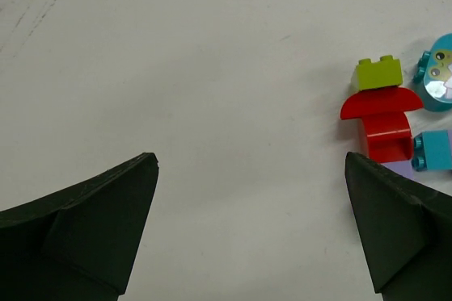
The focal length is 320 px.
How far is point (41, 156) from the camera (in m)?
0.379
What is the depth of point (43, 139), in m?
0.383
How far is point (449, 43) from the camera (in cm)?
26.6
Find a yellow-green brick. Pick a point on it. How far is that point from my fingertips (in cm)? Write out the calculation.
Where the fingertips would meet: at (248, 159), depth ≈ 14.9 cm
Yellow-green brick: at (383, 73), depth ≈ 23.4 cm
Ahead = object depth - fingertip depth = 23.4 - 14.9 = 8.5 cm
Right of the fingertips ≈ 9.7 cm
Down from the fingertips ≈ -5.4 cm
Distance = sqrt(ahead^2 + right^2 + down^2) = sqrt(8.5^2 + 9.7^2 + (-5.4)^2) = 14.0 cm
